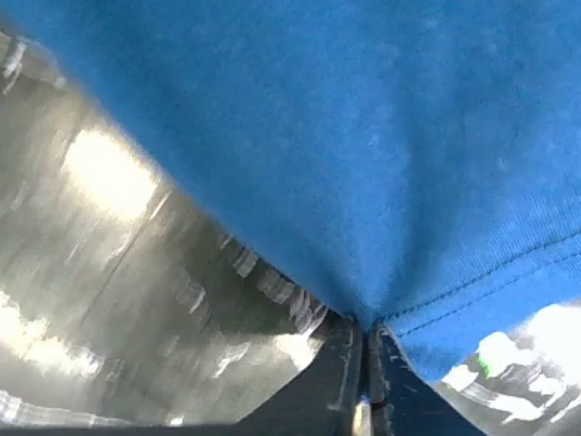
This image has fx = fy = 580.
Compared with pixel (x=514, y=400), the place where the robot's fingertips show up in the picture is higher.
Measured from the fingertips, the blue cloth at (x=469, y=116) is 6 centimeters away.
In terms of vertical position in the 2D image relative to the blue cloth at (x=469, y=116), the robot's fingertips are further down.
